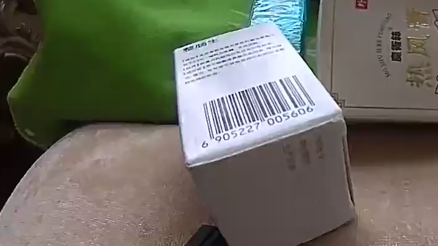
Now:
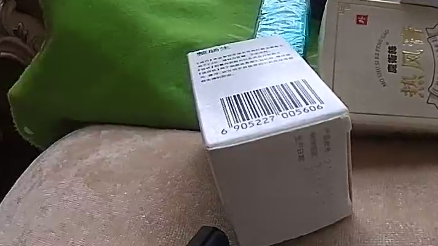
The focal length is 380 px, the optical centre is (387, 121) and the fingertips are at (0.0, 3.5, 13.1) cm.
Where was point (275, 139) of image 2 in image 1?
[260, 150]
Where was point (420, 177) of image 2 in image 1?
[429, 171]
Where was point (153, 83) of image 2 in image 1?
[147, 78]
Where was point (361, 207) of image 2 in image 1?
[365, 207]
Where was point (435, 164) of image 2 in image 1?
out of view
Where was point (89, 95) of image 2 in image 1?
[84, 94]
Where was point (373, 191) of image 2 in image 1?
[378, 189]
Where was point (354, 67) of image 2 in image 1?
[354, 56]
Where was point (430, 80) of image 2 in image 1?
out of view
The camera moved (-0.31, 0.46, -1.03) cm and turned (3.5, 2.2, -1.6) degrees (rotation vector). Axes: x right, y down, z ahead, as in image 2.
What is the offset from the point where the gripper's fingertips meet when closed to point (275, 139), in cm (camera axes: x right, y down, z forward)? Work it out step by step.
In image 1: (260, 150)
Lens distortion: small
Without the rotation = (260, 150) rotated by (-3.5, -2.2, 1.6) degrees = (242, 170)
Shift in x = 242 - 275 = -33 px
Pixels from centre = 242 - 387 = -145 px
Depth = (focal length * move right - pixels from centre * move ahead) / shift = (380 * (-0.31) - (-145) * (-1.03)) / (-33) = (-117.8 - 149.35) / (-33) = -267.15 / (-33) = 8.1 cm
Right of the camera = (x - centre x) * depth / focal length = (275 - 387) * 8.1 / 380 = -2.4 cm
Down from the camera = (y - centre y) * depth / focal length = (139 - 121) * 8.1 / 380 = 0.4 cm
From the fingertips = (right, down, depth) - fingertips = (-2.4, 0.4, 8.1) - (0.0, 3.5, 13.1) = (-2.4, -3.1, -5.0) cm
Between the fingers? no
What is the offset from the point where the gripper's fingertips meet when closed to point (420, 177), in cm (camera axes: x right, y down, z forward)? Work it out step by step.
In image 1: (429, 171)
Lens distortion: small
Without the rotation = (429, 171) rotated by (-3.5, -2.2, 1.6) degrees = (413, 196)
Shift in y = 196 - 177 = 19 px
Pixels from centre = 196 - 121 = 75 px
Depth = (focal length * move down - pixels from centre * move ahead) / shift = (380 * 0.46 - 75 * (-1.03)) / 19 = (174.8 - (-77.25)) / 19 = 252.05 / 19 = 13.3 cm
Right of the camera = (x - centre x) * depth / focal length = (420 - 387) * 13.3 / 380 = 1.2 cm
Down from the camera = (y - centre y) * depth / focal length = (177 - 121) * 13.3 / 380 = 2.0 cm
From the fingertips = (right, down, depth) - fingertips = (1.2, 2.0, 13.3) - (0.0, 3.5, 13.1) = (1.2, -1.5, 0.2) cm
Between the fingers? maybe
